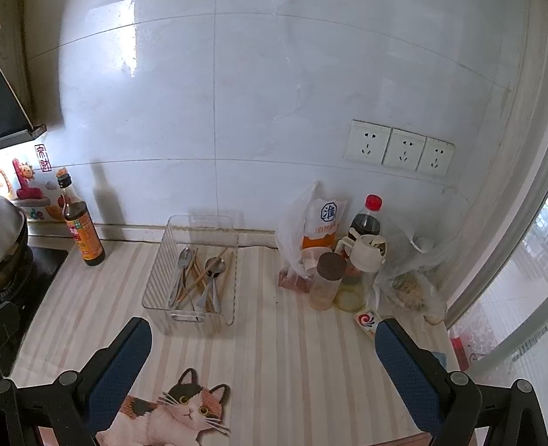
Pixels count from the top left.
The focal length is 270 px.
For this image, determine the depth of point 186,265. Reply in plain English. 59.4 centimeters.
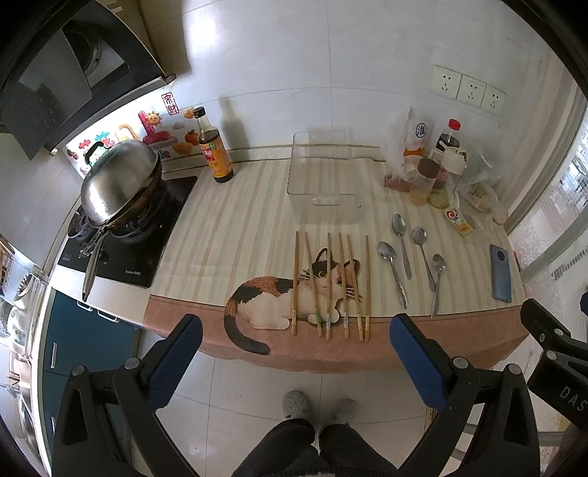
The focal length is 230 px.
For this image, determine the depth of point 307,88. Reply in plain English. 46.8 centimeters.
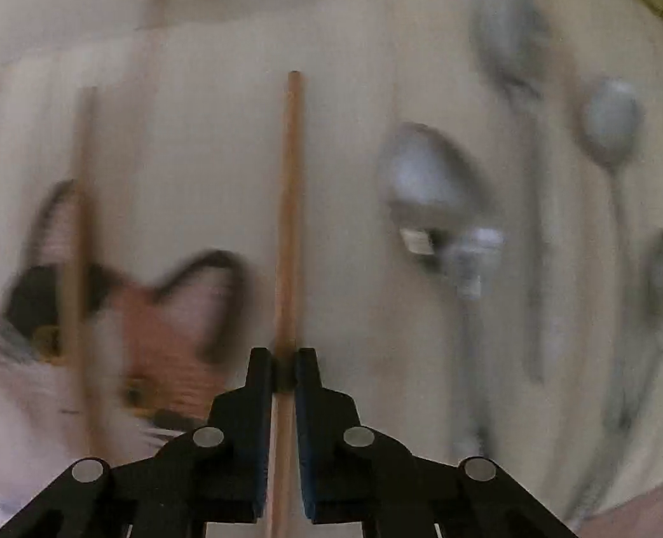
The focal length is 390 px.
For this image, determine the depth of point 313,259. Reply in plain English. 12.9 centimeters.
